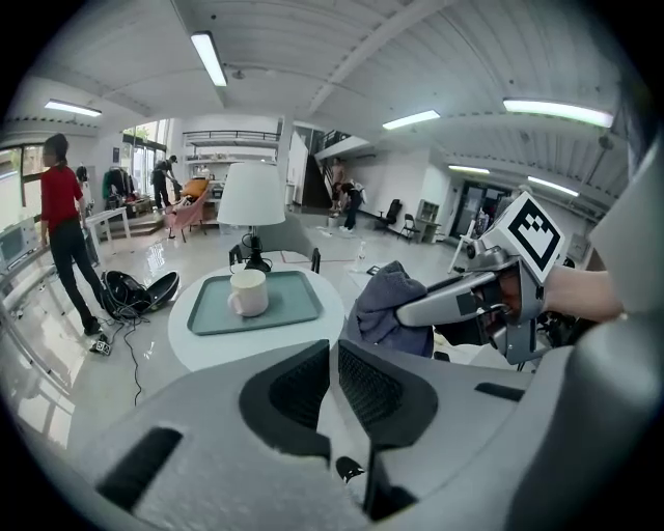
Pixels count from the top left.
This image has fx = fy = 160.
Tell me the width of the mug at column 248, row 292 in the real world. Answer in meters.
My estimate is 0.083 m.
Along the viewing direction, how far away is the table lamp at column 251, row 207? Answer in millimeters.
I'd estimate 378 mm.
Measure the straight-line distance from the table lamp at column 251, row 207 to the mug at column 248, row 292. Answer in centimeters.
I'd say 22.3 cm.
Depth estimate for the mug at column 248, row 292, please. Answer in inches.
Maybe 13.0 in.
